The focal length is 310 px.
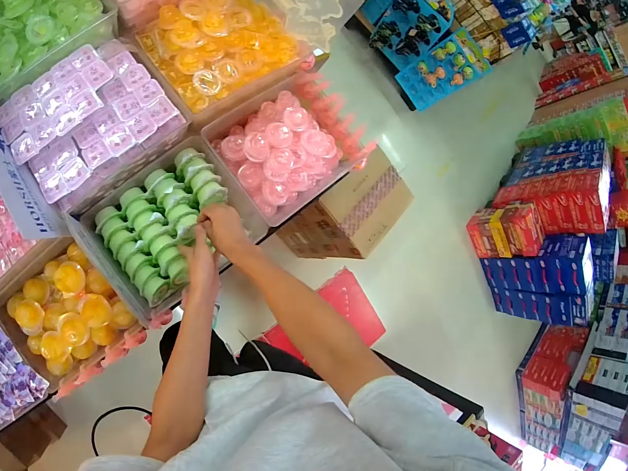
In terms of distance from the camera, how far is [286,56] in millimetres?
587

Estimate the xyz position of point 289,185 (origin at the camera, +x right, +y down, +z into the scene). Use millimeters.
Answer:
(-52, -109, 679)

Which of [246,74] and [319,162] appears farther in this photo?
[319,162]

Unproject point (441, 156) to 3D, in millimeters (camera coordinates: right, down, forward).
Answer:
(893, -518, 1958)

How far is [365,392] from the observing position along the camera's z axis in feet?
0.994

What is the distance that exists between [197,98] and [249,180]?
205 mm

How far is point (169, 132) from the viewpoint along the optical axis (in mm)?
499

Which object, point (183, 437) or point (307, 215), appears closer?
point (183, 437)

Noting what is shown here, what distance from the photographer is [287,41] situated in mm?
574

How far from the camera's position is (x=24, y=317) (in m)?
0.406

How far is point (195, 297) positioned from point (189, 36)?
0.482 m

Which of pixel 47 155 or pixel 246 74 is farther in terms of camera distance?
pixel 246 74

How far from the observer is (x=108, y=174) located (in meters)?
0.457

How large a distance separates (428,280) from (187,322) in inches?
78.76

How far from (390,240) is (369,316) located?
2.269 feet

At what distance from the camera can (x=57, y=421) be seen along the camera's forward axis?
0.908 metres

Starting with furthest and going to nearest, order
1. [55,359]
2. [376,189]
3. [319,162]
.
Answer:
[376,189] > [319,162] > [55,359]

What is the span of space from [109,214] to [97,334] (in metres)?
0.256

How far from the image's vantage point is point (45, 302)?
470mm

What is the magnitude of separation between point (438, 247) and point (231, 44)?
1953mm

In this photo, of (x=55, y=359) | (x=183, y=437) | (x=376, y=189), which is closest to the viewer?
(x=183, y=437)

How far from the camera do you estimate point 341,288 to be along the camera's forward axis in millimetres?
1594

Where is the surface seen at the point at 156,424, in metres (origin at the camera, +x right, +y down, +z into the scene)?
(-0.202, 0.268, 0.336)
